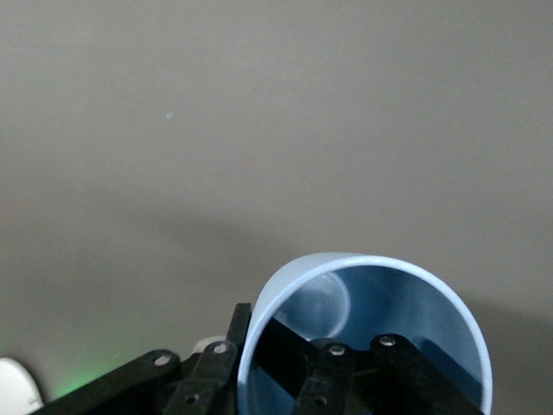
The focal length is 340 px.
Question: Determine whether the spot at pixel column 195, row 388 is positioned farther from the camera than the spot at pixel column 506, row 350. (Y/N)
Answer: N

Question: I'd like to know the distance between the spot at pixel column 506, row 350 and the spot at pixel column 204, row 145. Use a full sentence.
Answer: The Euclidean distance from the spot at pixel column 506, row 350 to the spot at pixel column 204, row 145 measures 37.0cm.

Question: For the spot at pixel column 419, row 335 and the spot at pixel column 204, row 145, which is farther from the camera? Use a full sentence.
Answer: From the camera's viewpoint, the farther of the spot at pixel column 419, row 335 and the spot at pixel column 204, row 145 is the spot at pixel column 204, row 145.

